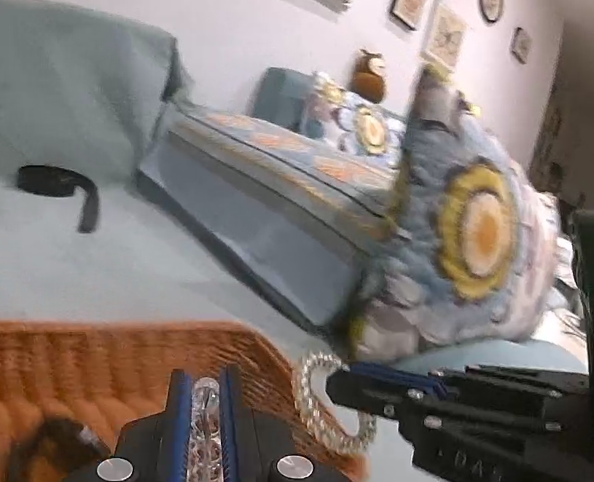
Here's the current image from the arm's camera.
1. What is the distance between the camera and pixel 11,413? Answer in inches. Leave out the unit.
10.0
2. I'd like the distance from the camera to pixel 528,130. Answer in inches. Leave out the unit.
119.1
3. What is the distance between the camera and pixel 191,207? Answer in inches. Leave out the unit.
36.1
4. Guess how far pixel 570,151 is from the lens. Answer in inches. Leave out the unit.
160.9
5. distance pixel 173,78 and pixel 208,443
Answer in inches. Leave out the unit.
48.3
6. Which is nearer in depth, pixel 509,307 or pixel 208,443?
pixel 208,443
